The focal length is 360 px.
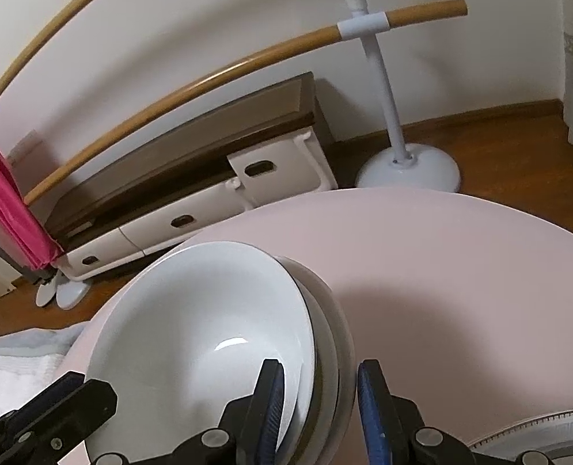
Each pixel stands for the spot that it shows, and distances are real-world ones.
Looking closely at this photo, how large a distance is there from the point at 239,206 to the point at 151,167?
0.365 m

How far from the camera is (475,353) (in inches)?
6.19

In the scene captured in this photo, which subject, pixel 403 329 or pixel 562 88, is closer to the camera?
pixel 403 329

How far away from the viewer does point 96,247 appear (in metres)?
1.433

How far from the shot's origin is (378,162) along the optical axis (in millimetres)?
1266

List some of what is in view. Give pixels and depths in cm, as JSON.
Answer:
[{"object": "bowls", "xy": [209, 338], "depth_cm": 16.6}]

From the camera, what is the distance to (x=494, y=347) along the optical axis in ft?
0.503

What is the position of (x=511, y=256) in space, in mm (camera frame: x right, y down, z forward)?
(133, 11, 180)

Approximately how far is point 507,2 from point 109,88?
1.576 meters

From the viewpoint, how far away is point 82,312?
1.626 metres

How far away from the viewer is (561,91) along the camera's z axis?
3.655ft

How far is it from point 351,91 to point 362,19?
1.653 feet

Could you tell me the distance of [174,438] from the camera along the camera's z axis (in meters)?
0.143

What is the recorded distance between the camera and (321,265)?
0.242 m

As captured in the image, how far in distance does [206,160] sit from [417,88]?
84.9 centimetres

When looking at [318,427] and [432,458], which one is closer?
[432,458]

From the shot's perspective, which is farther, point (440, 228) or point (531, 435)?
point (440, 228)

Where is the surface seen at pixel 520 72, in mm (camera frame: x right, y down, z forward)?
(918, -694, 1111)
